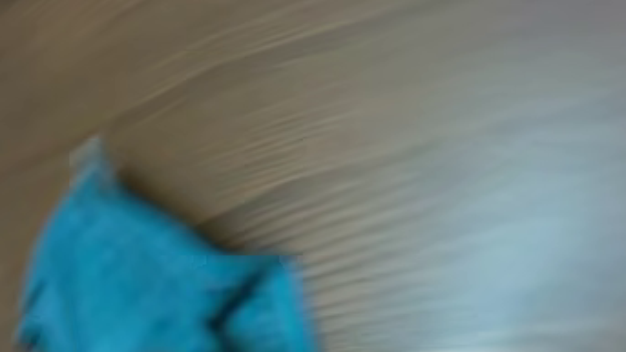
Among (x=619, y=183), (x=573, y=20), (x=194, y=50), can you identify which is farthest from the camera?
(x=194, y=50)

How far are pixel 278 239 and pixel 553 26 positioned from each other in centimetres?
21.1

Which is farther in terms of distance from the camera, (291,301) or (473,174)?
(291,301)

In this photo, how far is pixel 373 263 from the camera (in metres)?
0.367

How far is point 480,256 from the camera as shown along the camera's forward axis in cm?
34.0

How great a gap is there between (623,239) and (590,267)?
0.070 ft

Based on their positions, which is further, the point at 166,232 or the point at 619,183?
the point at 166,232

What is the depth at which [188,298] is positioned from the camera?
0.378 metres

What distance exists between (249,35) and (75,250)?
0.199 metres

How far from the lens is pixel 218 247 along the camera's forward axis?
0.418m

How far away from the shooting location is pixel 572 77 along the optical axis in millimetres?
336

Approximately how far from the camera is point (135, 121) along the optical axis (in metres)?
0.471

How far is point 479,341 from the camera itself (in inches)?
13.05

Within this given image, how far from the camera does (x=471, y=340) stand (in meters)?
0.333

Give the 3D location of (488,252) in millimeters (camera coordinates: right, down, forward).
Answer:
(100, 44, 338)

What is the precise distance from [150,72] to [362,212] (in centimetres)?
21.4

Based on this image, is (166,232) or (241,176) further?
(241,176)

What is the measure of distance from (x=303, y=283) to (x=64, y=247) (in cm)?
18.0

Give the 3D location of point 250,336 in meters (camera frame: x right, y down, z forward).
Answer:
(-0.041, 0.106, 0.381)

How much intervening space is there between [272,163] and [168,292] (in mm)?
112

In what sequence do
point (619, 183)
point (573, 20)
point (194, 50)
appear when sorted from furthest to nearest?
point (194, 50), point (573, 20), point (619, 183)

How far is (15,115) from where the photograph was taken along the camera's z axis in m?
0.535

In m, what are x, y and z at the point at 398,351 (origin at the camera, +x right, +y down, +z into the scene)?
(0.052, 0.106, 0.350)
